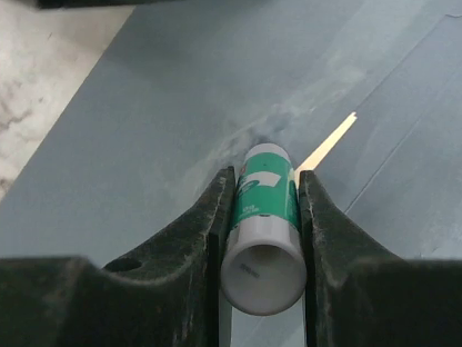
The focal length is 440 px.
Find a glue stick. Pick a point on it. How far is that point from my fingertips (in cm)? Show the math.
Where the fingertips would meet: at (273, 181), depth ≈ 14.9 cm
Glue stick: at (263, 274), depth ≈ 9.8 cm
Forward = object depth - fingertip depth = 9.8 - 14.9 = -5.1 cm
Right of the fingertips ≈ 0.0 cm
Down from the fingertips ≈ 1.4 cm
Straight-line distance = √(forward² + right² + down²) = √((-5.1)² + 0.0² + 1.4²) = 5.3 cm
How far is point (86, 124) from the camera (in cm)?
16.6
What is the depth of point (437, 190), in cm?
17.4
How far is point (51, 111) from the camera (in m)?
0.165
